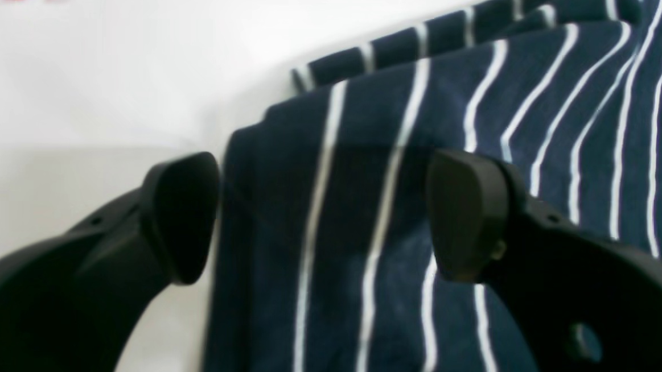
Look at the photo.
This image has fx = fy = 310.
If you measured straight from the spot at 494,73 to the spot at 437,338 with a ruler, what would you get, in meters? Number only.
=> 0.114
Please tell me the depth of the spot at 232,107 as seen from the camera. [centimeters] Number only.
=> 12.6
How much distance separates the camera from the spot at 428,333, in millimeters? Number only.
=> 130
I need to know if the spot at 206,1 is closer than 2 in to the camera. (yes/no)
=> No.
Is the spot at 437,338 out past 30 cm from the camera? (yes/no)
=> No.
